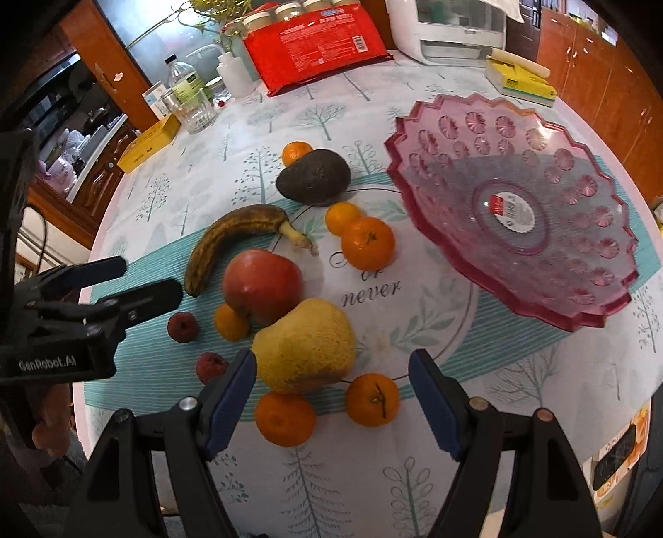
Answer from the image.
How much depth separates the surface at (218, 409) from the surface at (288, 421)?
83 mm
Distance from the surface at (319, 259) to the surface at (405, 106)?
291 mm
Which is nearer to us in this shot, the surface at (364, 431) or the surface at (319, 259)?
the surface at (364, 431)
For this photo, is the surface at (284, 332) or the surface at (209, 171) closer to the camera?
the surface at (284, 332)
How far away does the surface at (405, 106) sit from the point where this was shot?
308 mm
